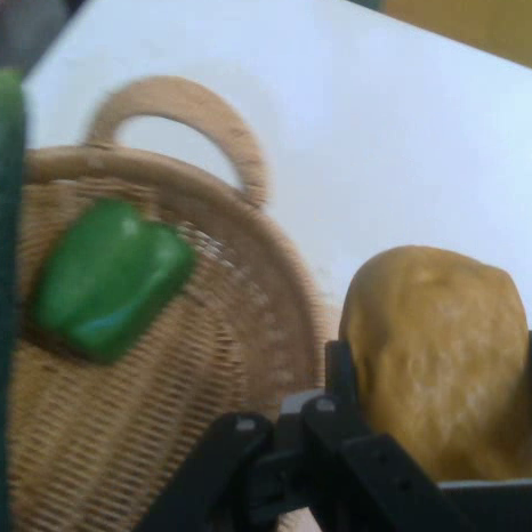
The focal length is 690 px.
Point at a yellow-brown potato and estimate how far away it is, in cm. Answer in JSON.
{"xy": [443, 356], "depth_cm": 16.4}
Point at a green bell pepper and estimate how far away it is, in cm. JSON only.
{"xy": [109, 279], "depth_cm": 36.6}
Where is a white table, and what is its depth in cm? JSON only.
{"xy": [428, 133], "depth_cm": 49.7}
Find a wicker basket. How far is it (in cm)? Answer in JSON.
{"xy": [234, 325], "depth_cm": 42.2}
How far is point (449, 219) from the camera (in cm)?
47.1
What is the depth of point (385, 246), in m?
0.46
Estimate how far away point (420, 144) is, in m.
0.49
